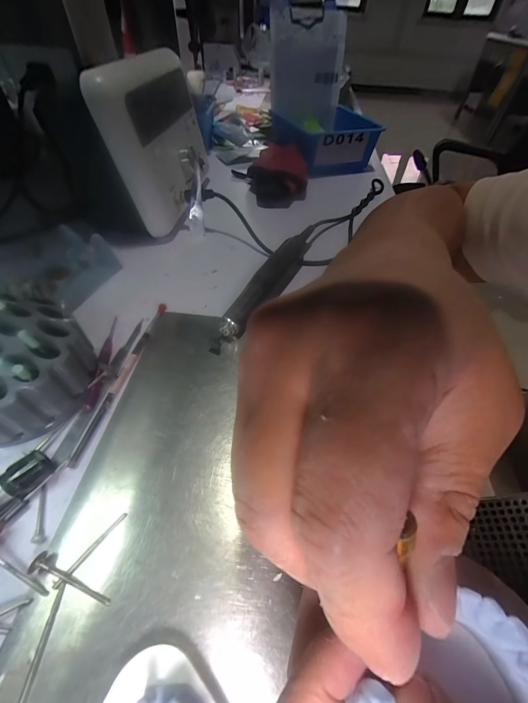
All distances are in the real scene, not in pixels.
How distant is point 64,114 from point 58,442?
0.434 metres

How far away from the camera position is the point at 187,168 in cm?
38.6

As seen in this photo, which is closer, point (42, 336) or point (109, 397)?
point (42, 336)

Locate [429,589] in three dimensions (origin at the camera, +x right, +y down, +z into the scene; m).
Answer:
(0.037, 0.053, 0.064)

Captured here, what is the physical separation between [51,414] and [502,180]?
38.7 centimetres

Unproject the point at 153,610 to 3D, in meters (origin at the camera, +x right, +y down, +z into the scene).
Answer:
(-0.056, 0.132, 0.148)

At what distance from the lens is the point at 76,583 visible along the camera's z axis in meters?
0.153

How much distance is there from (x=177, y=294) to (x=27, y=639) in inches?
10.22

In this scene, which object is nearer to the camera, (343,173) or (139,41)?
(343,173)

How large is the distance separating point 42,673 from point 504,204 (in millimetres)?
397

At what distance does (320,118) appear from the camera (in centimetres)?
63.6

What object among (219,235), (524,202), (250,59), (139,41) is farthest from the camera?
(250,59)

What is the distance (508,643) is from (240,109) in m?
1.037

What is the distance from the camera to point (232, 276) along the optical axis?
0.326 metres

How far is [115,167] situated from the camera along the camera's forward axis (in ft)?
0.993

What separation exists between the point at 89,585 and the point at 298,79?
772 millimetres

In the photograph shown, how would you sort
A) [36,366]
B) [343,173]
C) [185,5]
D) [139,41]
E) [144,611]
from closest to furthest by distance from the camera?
1. [144,611]
2. [36,366]
3. [343,173]
4. [185,5]
5. [139,41]

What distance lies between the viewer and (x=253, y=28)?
128.1 centimetres

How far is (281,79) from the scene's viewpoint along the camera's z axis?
1.868 feet

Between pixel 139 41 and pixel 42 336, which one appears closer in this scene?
pixel 42 336

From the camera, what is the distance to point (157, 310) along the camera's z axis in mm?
284

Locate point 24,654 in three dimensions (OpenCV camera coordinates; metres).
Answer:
(-0.113, 0.144, 0.137)

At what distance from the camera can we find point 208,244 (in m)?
0.369
